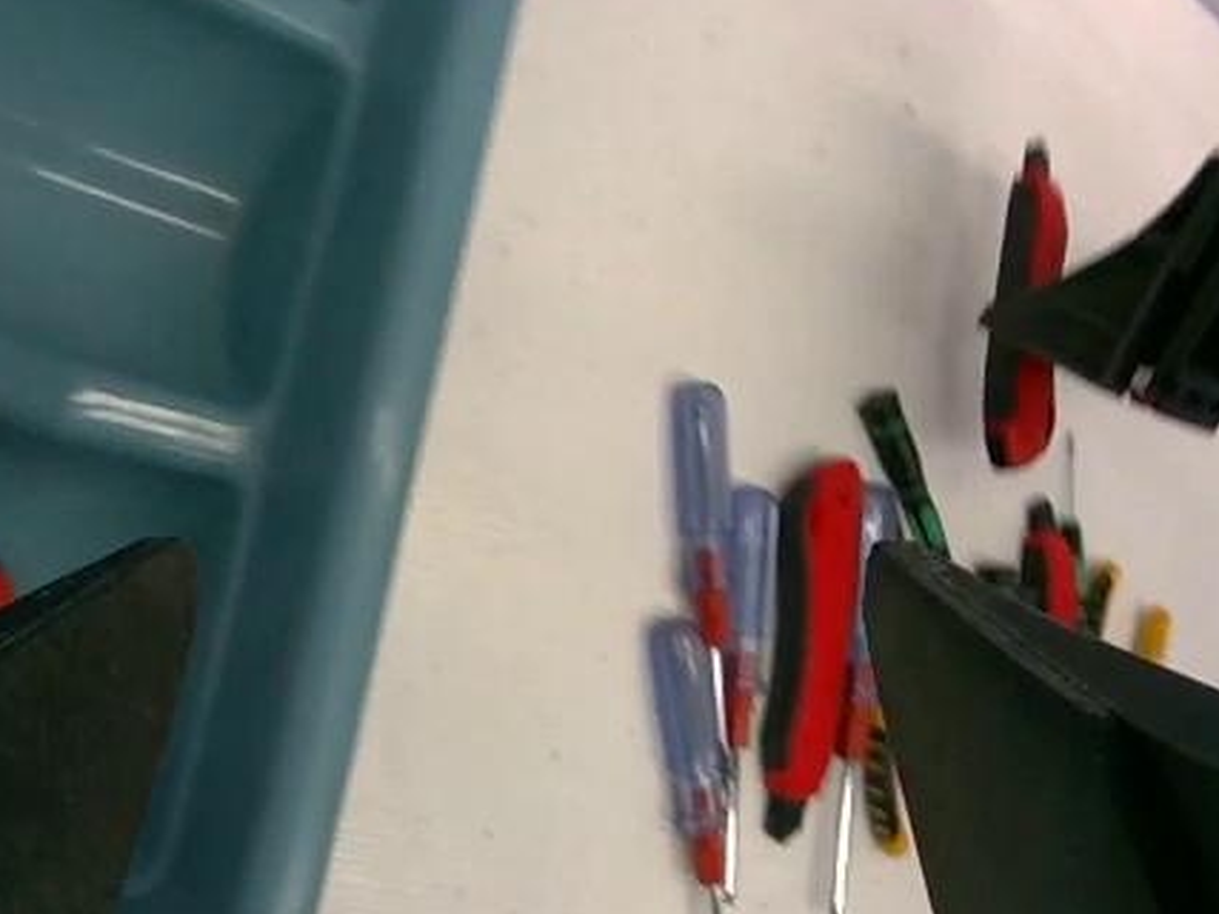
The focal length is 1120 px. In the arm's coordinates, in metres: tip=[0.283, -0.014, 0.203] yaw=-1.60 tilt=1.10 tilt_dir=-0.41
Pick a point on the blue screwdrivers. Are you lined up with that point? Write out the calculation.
Blue screwdrivers: pixel (706, 595)
Spot straight below the gripper: (122, 550)
Offset right in the picture ~ 0.214 m
Offset up in the picture ~ -0.019 m
Picture right, in the arm's axes = (cos(yaw), sin(yaw)) = (cos(-1.60), sin(-1.60)) = (-0.029, -1.000)
Picture up, in the arm's axes = (-sin(yaw), cos(yaw)) = (1.000, -0.029)
Move = offset right * picture right + offset up * picture up = 0.214 * (-0.029, -1.000) + (-0.019) * (1.000, -0.029) = (-0.025, -0.213) m
New position = tip + move = (0.283, -0.014) + (-0.025, -0.213) = (0.258, -0.227) m
Length of the move = sqrt((-0.025)**2 + (-0.213)**2) = 0.214 m
Lined up (within 0.02 m)? 0.214 >= 0.02, so no
